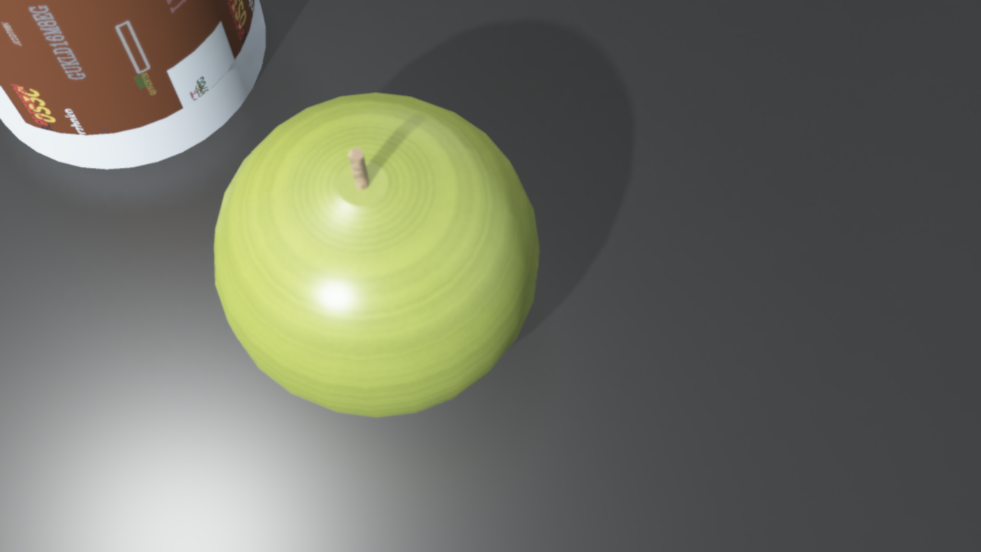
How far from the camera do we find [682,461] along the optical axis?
254 mm

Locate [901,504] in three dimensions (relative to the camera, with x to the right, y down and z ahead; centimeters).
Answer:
(8.3, 4.6, 24.9)

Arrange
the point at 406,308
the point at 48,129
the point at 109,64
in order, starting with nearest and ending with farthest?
the point at 406,308 → the point at 109,64 → the point at 48,129

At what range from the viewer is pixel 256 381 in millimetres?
262

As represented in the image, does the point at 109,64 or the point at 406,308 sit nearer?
the point at 406,308

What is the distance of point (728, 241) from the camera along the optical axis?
0.900 ft

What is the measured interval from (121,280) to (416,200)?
0.296 ft

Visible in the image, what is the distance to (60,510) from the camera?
0.251 m

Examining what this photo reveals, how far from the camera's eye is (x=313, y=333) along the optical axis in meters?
0.215

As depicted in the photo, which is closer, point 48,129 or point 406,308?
point 406,308

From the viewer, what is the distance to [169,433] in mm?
257

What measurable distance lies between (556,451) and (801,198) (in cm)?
8.1

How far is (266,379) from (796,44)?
0.148 m

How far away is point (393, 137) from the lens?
0.724 feet

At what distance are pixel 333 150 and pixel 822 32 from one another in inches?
5.43

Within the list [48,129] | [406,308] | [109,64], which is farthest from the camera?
[48,129]

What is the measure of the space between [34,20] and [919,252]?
0.190 meters

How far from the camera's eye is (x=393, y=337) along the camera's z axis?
215 mm

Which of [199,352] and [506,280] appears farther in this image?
[199,352]

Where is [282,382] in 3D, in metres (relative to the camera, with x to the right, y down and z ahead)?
(-0.039, 0.020, 0.232)

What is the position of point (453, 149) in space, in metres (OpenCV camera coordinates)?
(-0.007, -0.023, 0.223)

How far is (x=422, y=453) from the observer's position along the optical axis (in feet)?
0.837
